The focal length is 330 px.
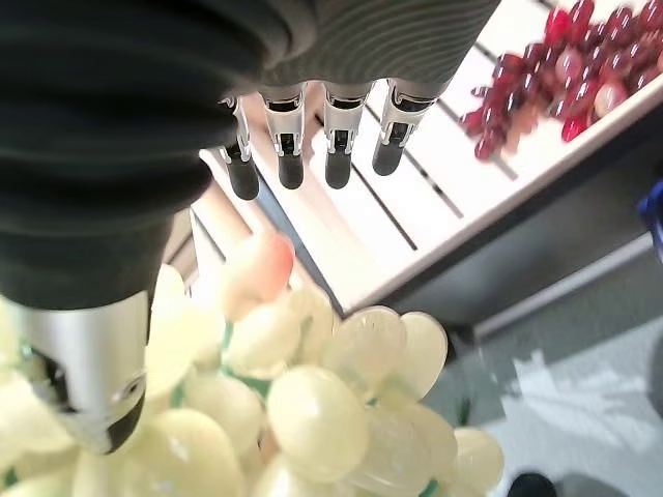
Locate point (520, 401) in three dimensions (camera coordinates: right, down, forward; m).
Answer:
(0.378, 0.249, 0.615)

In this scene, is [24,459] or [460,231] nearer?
[24,459]

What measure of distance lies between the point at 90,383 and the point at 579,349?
0.721m

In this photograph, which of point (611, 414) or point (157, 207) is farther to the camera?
point (611, 414)

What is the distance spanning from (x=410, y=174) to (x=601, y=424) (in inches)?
19.28

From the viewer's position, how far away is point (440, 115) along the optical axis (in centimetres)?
44.5

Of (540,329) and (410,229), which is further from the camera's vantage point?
(540,329)

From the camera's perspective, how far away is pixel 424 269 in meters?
0.328

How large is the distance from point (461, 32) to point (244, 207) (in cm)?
41.6

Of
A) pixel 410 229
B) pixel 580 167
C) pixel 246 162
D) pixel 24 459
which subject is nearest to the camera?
pixel 24 459

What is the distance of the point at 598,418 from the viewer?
1.711 ft

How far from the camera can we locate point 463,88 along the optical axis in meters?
0.430

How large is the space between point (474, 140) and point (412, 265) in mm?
210

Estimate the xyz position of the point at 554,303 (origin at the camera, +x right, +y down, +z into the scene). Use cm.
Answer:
(44.7, 7.0, 62.4)

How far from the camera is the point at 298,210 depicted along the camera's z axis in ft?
1.462

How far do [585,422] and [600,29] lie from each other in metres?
0.551

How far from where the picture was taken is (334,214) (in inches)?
20.52

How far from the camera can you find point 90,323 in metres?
0.062

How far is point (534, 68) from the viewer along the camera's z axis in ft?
1.130

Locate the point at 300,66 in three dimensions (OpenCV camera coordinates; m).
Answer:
(-0.004, -0.049, 0.081)

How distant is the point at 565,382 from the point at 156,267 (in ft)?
2.340

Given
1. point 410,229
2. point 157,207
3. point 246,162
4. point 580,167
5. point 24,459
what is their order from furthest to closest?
point 410,229
point 580,167
point 246,162
point 24,459
point 157,207

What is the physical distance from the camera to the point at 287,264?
8.8 centimetres
